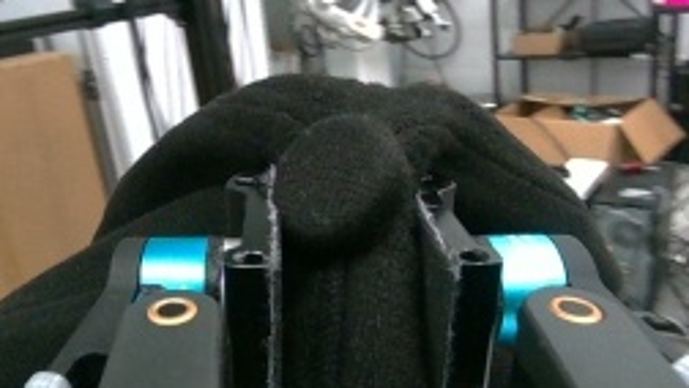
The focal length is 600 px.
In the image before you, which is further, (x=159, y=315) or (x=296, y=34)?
(x=296, y=34)

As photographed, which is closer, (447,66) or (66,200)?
(66,200)

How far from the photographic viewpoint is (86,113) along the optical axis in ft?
6.00

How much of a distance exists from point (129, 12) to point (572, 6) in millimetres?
2522

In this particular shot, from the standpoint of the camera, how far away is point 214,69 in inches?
52.56

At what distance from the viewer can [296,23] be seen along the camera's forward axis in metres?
2.93

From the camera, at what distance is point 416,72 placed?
11.691 ft

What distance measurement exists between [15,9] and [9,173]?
0.75 metres

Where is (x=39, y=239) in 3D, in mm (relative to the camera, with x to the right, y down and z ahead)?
(-953, 142, 1762)

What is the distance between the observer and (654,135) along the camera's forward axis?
2466 millimetres

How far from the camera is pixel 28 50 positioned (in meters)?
1.87

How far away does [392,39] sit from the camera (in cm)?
300.7

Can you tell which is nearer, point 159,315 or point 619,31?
point 159,315

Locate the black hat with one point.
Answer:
(348,195)

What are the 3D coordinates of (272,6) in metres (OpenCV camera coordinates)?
(-0.370, -0.946, 2.962)

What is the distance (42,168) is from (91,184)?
172mm

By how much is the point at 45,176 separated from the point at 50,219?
0.461ft

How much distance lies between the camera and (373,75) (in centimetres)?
310.0
